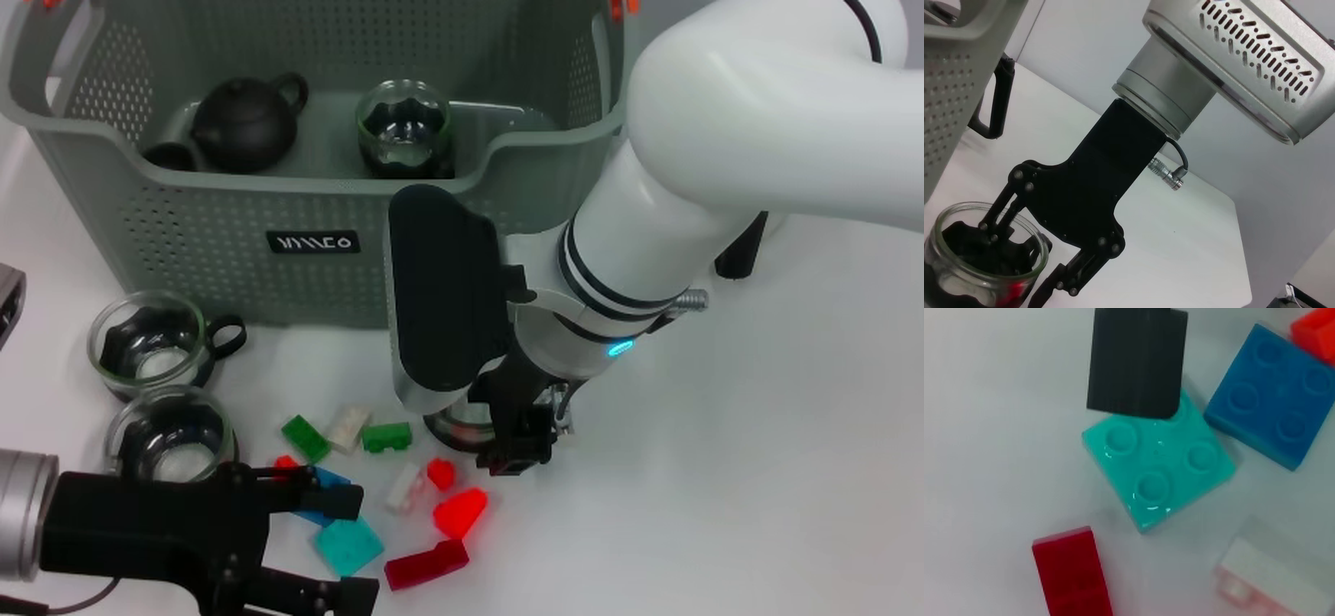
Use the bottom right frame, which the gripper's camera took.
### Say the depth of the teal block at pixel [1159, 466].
19.9 cm

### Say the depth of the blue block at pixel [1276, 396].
20.6 cm

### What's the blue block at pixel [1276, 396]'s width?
3.1 cm

